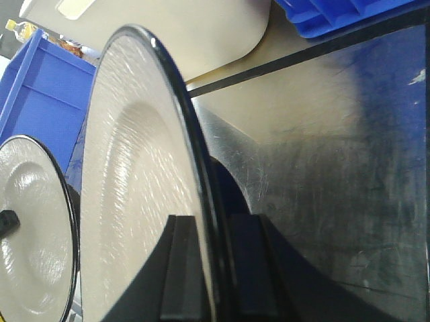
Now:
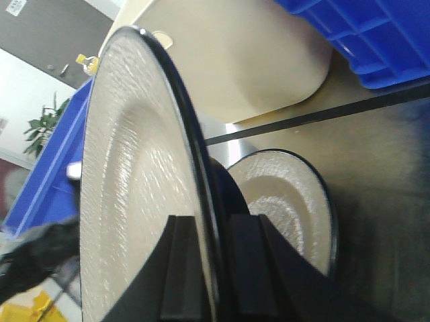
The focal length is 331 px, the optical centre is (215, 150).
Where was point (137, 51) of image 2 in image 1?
moved
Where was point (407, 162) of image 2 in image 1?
[342, 108]
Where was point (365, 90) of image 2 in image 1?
[302, 40]
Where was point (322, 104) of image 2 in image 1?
[263, 57]
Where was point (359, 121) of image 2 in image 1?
[298, 71]
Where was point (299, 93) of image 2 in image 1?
[240, 48]
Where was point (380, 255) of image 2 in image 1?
[320, 198]
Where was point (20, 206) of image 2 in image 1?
out of view
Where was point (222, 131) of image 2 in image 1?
hidden
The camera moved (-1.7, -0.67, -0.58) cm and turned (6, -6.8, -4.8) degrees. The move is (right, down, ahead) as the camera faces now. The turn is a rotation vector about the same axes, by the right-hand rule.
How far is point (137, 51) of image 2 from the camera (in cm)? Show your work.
Same point in image 1: it moved, so can't triangulate
Depth ≈ 14.2 cm
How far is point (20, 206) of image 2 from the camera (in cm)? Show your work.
Same point in image 1: out of view, so can't triangulate
Depth ≈ 81.5 cm
